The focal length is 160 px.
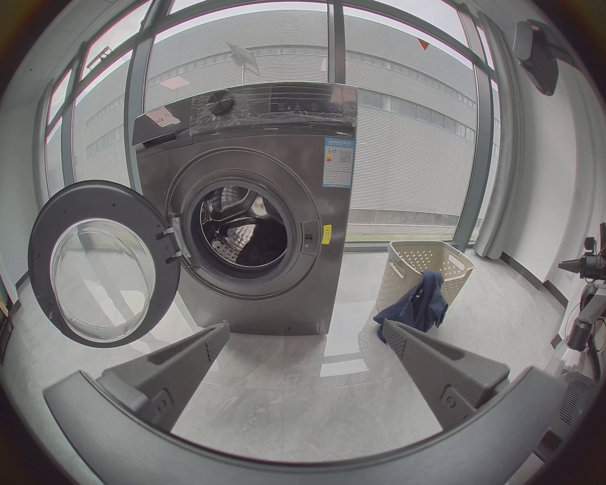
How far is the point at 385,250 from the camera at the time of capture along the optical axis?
129.5 cm

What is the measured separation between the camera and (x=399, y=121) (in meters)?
0.912

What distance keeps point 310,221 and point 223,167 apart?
247 millimetres

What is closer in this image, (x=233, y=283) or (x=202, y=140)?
(x=202, y=140)

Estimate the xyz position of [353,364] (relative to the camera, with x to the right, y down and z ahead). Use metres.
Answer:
(0.193, 0.467, 0.521)

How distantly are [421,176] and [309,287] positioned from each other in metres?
1.306

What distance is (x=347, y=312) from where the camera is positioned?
754 mm

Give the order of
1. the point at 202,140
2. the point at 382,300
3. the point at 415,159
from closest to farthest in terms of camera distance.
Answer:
the point at 202,140 < the point at 382,300 < the point at 415,159

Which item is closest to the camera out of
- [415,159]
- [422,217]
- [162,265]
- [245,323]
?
[162,265]

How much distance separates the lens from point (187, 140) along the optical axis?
11.59 inches

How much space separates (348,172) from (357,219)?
3.160 feet

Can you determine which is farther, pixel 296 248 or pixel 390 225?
pixel 390 225

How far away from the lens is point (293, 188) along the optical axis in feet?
1.209

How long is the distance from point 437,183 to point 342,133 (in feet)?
4.559

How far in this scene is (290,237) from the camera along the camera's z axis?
0.425m

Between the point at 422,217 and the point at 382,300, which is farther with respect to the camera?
the point at 422,217

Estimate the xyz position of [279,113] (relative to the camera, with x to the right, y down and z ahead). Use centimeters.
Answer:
(-4.7, -26.0, 27.9)

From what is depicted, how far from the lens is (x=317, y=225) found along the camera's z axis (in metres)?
0.410

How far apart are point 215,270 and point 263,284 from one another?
0.524 ft

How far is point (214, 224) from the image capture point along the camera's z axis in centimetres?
69.6

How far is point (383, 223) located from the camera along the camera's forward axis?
1.281 meters

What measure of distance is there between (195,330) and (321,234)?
71.2 centimetres

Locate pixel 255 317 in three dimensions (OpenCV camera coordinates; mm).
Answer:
(-175, 280, 565)
